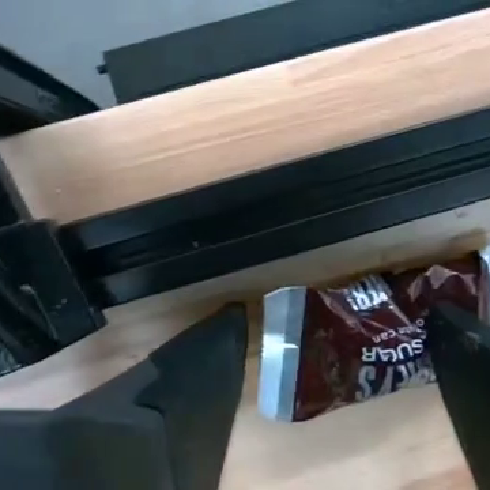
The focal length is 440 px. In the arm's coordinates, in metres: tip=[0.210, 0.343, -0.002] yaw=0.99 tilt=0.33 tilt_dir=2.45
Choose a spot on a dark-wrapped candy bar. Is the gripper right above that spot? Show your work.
Dark-wrapped candy bar: pixel (389, 345)
Where the gripper would land: (344, 325)
Offset right in the image ≈ 0.010 m
Offset up in the image ≈ -0.004 m
Image right, in the arm's axes = (cos(yaw), sin(yaw)) = (cos(0.99), sin(0.99)) = (0.549, 0.836)
Image up, in the arm's axes = (-sin(yaw), cos(yaw)) = (-0.836, 0.549)
Move = offset right · image right + offset up · image up = 0.010 · (0.549, 0.836) + (-0.004) · (-0.836, 0.549) = (0.009, 0.006) m
Target = tip + move = (0.210, 0.343) + (0.009, 0.006) = (0.219, 0.349) m
Length of the move = √(0.009² + 0.006²) = 0.011 m
Lined up (within 0.02 m)? 0.011 < 0.02, so yes
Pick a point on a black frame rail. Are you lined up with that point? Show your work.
Black frame rail: pixel (383, 177)
Where the gripper would land: (344, 325)
Offset right in the image ≈ 0.006 m
Offset up in the image ≈ 0.034 m
Image right, in the arm's axes = (cos(yaw), sin(yaw)) = (cos(0.99), sin(0.99)) = (0.549, 0.836)
Image up, in the arm's axes = (-sin(yaw), cos(yaw)) = (-0.836, 0.549)
Move = offset right · image right + offset up · image up = 0.006 · (0.549, 0.836) + 0.034 · (-0.836, 0.549) = (-0.025, 0.024) m
Target = tip + move = (0.210, 0.343) + (-0.025, 0.024) = (0.185, 0.367) m
Length of the move = √((-0.025)² + 0.024²) = 0.035 m
Lined up (within 0.02 m)? 0.035 ≥ 0.02, so no
